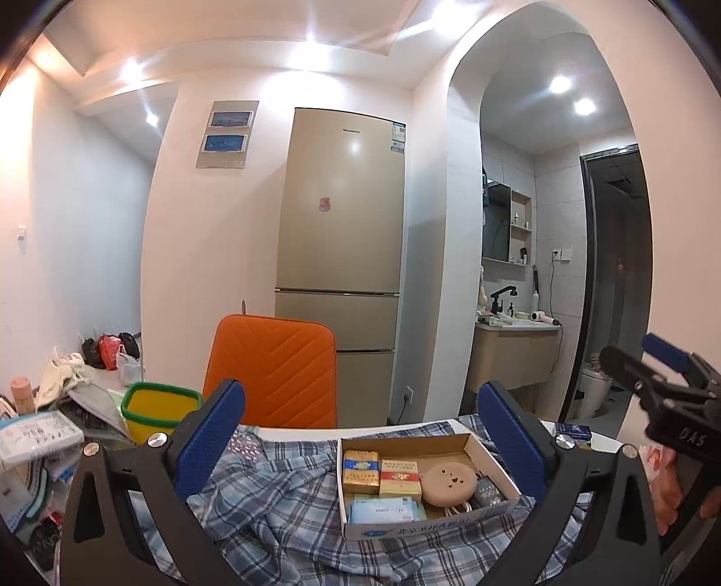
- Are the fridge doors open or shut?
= The fridge doors are shut.
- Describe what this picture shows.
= A robot gripper is held over a table with blue plaid cloth and an open box of small items, with an orange chair, a tall fridge and a washroom area behind.
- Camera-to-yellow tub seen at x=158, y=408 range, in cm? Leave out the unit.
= 34.9
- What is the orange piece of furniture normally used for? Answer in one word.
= Sitting
